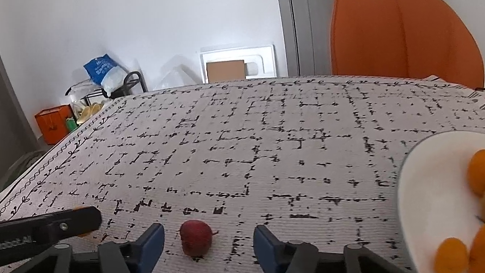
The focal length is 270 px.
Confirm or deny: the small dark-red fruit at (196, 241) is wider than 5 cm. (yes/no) No
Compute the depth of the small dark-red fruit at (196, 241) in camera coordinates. Around 17.2 cm
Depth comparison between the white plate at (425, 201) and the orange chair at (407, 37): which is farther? The orange chair
